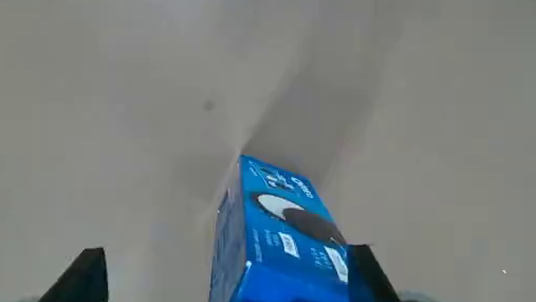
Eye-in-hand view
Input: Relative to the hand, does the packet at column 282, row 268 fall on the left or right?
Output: I'm going with right.
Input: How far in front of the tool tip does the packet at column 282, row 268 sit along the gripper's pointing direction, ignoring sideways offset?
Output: Roughly 0.5 cm ahead of the tips.
